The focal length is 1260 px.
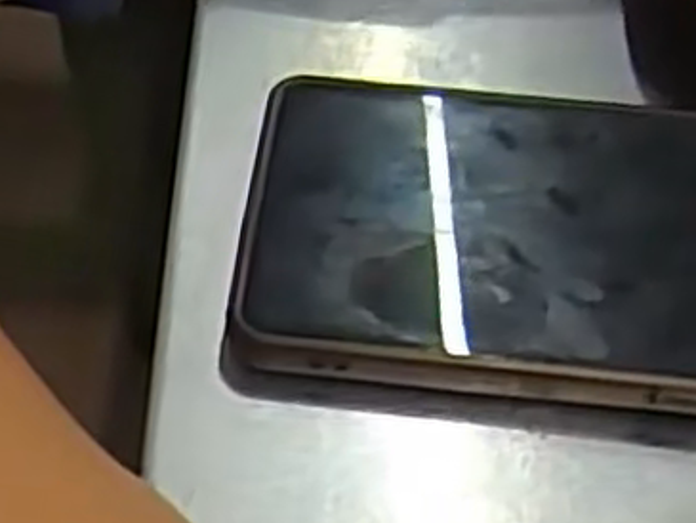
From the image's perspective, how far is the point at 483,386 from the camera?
0.833ft

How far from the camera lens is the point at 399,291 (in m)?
0.26

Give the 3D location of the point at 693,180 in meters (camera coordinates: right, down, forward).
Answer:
(0.076, -0.018, 0.279)

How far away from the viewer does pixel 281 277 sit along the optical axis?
10.34 inches

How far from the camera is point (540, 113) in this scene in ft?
0.96

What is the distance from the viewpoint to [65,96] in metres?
1.44

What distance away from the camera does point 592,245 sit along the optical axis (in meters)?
0.27

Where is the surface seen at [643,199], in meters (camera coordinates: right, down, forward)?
(0.065, -0.014, 0.277)

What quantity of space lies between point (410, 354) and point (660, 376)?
4.9 centimetres

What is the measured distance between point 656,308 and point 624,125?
54 millimetres

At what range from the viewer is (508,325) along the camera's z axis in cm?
25.6

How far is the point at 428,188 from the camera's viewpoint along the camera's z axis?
0.898 ft

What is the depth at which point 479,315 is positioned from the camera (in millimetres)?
257

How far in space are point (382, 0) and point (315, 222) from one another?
10.1cm

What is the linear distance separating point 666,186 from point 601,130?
22 mm

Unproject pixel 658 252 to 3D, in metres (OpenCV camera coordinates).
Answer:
(0.065, -0.002, 0.266)

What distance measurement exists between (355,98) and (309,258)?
4.6cm
